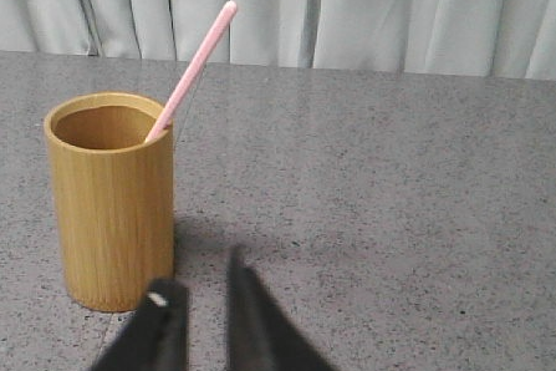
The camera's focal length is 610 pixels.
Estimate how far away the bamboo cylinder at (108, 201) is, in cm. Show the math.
Actual span ~ 7.5 cm
Edge pixels: (56, 209), (172, 193)
Apparent span = sqrt((172 - 56)**2 + (209 - 193)**2) = 117 px
Depth = focal length * actual span / apparent span = 610 * 7.5 / 117 = 39.1 cm
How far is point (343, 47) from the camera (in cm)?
77.3
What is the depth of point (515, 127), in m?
0.652
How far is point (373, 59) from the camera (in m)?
0.780
